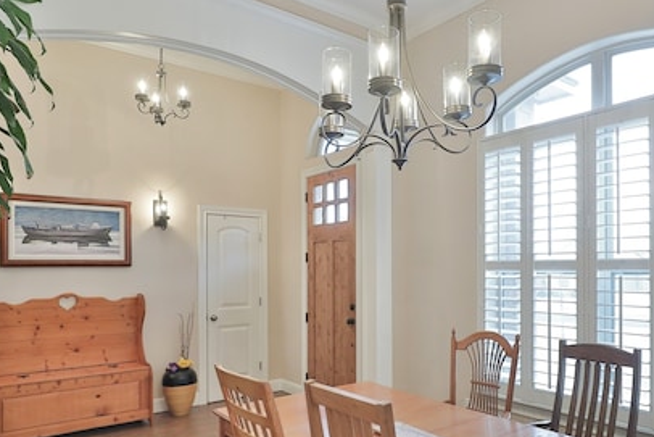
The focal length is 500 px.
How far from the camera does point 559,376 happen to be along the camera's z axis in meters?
2.22

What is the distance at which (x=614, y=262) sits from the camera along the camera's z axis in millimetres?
2548

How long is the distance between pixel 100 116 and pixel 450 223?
343cm

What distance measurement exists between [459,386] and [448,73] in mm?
2331

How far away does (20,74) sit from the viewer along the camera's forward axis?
15.7ft

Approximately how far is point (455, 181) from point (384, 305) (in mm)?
1187

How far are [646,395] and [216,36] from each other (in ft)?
11.1

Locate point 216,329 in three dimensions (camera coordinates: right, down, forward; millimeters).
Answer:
(-1171, 1214, 5469)

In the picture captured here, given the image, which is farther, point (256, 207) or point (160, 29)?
point (256, 207)

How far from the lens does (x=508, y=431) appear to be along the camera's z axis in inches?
76.8

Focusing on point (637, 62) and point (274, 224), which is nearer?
point (637, 62)

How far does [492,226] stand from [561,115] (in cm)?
81

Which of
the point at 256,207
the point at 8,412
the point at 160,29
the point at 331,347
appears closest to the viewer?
the point at 160,29

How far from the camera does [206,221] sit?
18.0 feet

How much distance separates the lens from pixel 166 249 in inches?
207

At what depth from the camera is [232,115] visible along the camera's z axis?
5.77 m

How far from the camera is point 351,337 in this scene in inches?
181

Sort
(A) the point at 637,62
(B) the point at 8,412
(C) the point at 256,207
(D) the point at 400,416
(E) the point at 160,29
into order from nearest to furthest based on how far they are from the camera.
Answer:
(D) the point at 400,416 < (A) the point at 637,62 < (E) the point at 160,29 < (B) the point at 8,412 < (C) the point at 256,207

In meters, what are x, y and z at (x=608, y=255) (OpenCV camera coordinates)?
(1.54, 0.20, 2.58)

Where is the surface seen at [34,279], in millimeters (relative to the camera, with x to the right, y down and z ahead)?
(-2525, 557, 4647)

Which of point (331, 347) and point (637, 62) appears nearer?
point (637, 62)

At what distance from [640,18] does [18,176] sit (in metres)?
4.84

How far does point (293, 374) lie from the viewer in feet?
18.1
